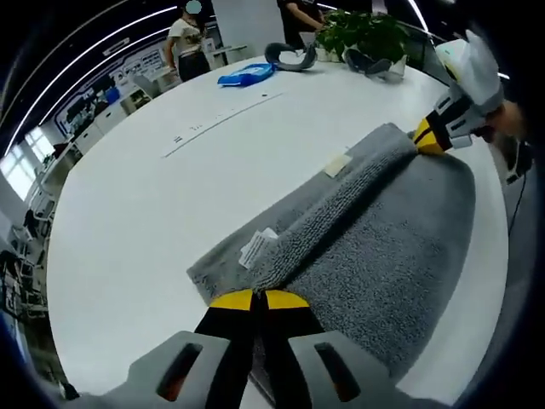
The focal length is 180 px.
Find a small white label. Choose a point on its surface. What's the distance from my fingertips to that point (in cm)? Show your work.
Where the fingertips would meet: at (261, 276), depth ≈ 12.4 cm
Small white label: at (261, 239), depth ≈ 13.6 cm
Ahead = object depth - fingertip depth = 13.6 - 12.4 = 1.2 cm
Right of the fingertips ≈ 0.0 cm
Down from the fingertips ≈ -2.6 cm
Total distance = √(ahead² + right² + down²) = √(1.2² + 0.0² + (-2.6)²) = 2.9 cm
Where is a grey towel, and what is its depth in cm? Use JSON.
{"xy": [370, 247], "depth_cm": 11.9}
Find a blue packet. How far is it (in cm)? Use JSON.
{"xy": [252, 74], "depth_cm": 38.9}
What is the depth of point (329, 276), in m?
0.113
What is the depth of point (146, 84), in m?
1.245
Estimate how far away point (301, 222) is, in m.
0.128
